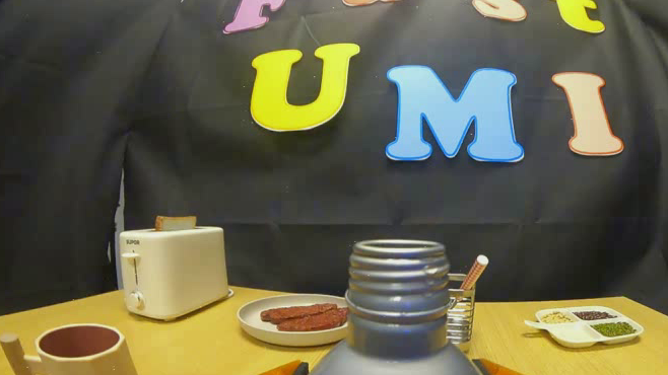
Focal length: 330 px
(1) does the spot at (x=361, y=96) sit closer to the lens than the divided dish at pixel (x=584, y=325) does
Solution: no
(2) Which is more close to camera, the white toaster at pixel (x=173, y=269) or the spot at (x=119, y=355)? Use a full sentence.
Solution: Depth-wise, of the white toaster at pixel (x=173, y=269) and the spot at (x=119, y=355), the nearer is the spot at (x=119, y=355).
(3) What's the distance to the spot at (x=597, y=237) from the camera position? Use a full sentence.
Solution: The distance between the lens and the spot at (x=597, y=237) is 0.599 meters.
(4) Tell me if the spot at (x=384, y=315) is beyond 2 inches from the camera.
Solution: yes
